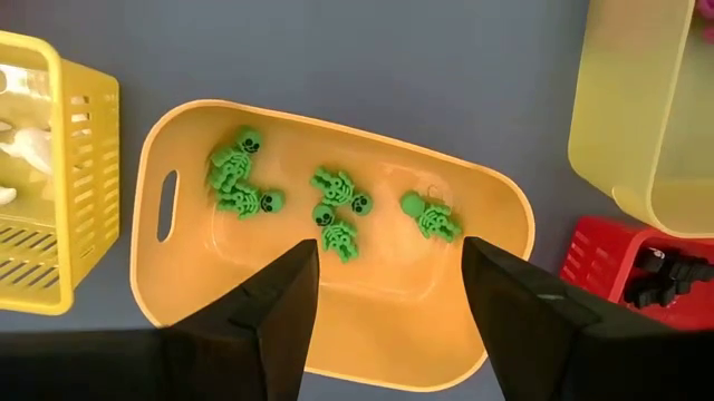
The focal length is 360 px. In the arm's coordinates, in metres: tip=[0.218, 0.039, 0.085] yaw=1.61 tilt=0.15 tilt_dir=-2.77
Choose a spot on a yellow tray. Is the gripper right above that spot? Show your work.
Yellow tray: at (395, 335)
Going straight down, the gripper lands at: (384, 199)
Error right in the picture ~ 0.006 m
Error up in the picture ~ -0.065 m
Picture right, in the arm's axes = (cos(yaw), sin(yaw)) = (cos(1.61), sin(1.61)) = (-0.039, 0.999)
Picture up, in the arm's axes = (-sin(yaw), cos(yaw)) = (-0.999, -0.039)
Move = error right * picture right + error up * picture up = 0.006 * (-0.039, 0.999) + (-0.065) * (-0.999, -0.039) = (0.065, 0.009) m
Goal = tip + move = (0.218, 0.039) + (0.065, 0.009) = (0.283, 0.048) m
Length of the move = sqrt(0.065**2 + 0.009**2) = 0.066 m
Lined up (within 0.02 m)? 0.066 >= 0.02, so no
